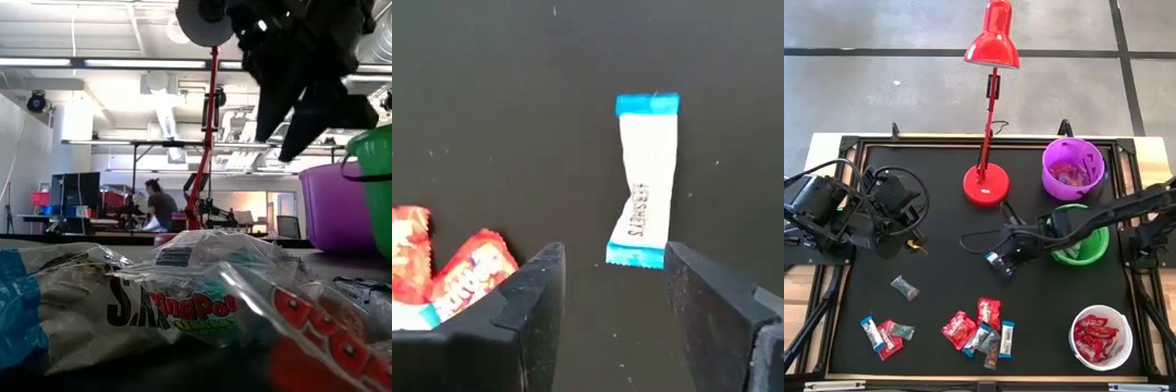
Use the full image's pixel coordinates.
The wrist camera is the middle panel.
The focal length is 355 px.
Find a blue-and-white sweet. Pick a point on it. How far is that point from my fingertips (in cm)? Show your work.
Where the fingertips would meet: at (620, 256), depth ≈ 10.9 cm
Blue-and-white sweet: at (645, 179), depth ≈ 18.9 cm
Forward = object depth − fingertip depth = 18.9 − 10.9 = 8.0 cm
Right of the fingertips ≈ 2.1 cm
Down from the fingertips ≈ -2.8 cm
Distance = √(forward² + right² + down²) = √(8.0² + 2.1² + (-2.8)²) = 8.7 cm
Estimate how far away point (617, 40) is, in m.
0.205
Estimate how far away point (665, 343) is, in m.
0.210
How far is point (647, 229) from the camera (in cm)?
19.0
